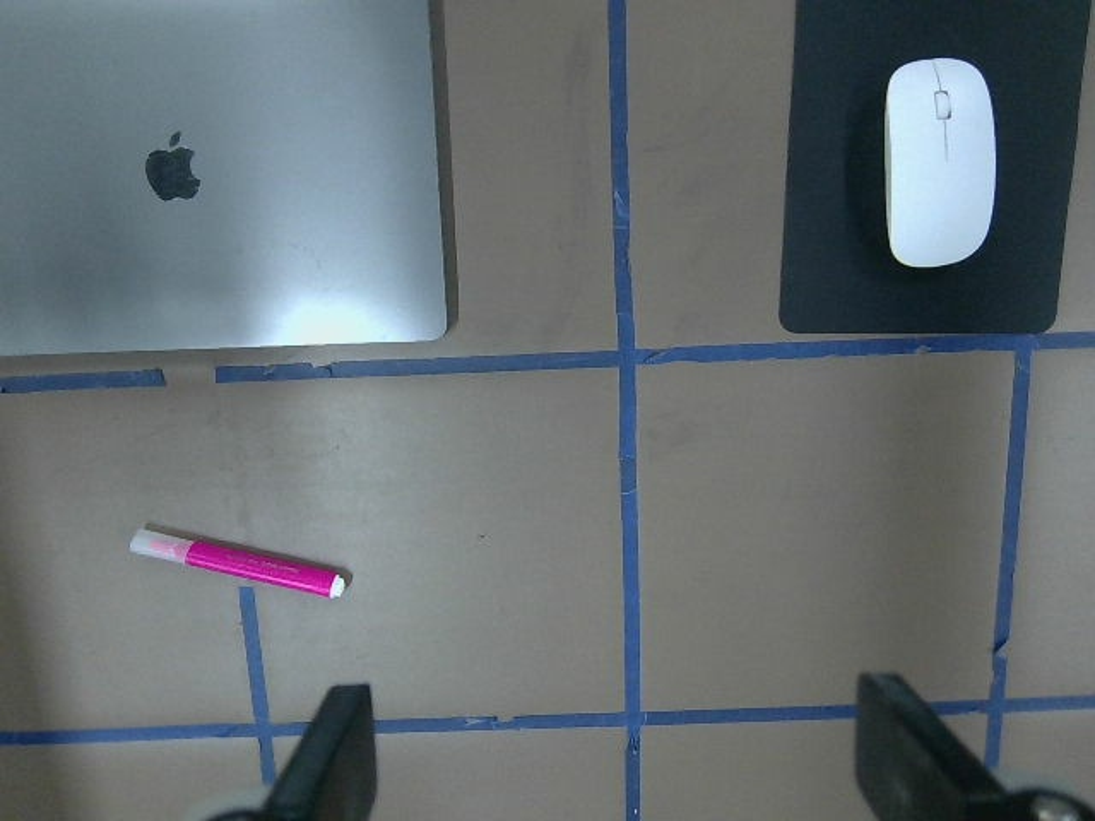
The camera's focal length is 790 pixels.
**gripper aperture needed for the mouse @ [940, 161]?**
62 mm

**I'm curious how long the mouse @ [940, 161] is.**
113 mm

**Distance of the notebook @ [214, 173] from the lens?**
453 mm

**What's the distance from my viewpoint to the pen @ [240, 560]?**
497 mm

